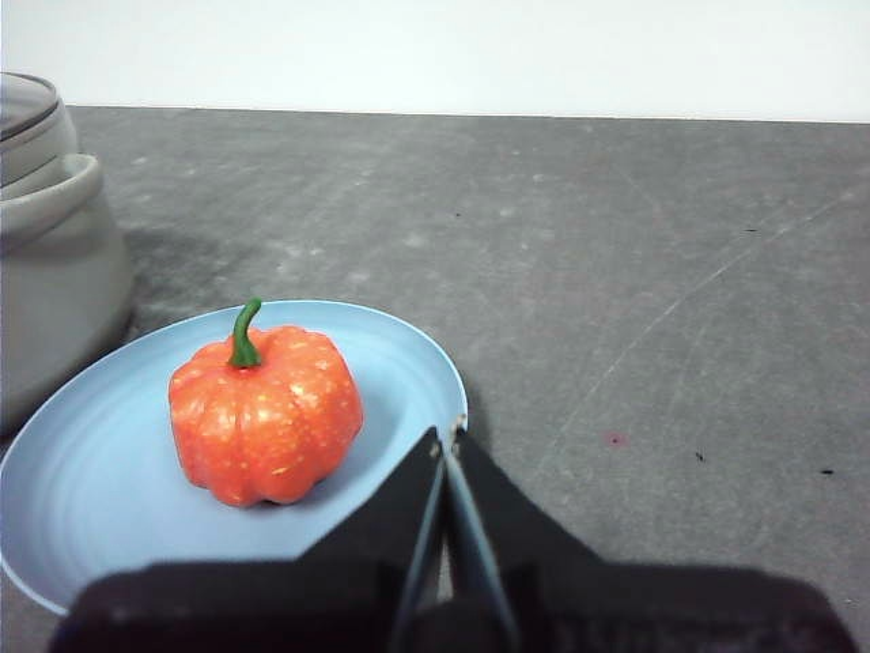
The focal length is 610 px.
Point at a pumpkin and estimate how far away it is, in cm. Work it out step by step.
Pixel: (265, 415)
Edge pixels: (179, 451), (355, 382)
Apparent size = sqrt((355 - 179)^2 + (451 - 382)^2) = 189 px
Physical size: about 7.5 cm
Distance = focal length * physical size / apparent size = 610 * 7.5 / 189 = 24.2 cm
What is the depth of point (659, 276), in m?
0.41
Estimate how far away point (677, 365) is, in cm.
33.4
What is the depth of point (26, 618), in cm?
22.9
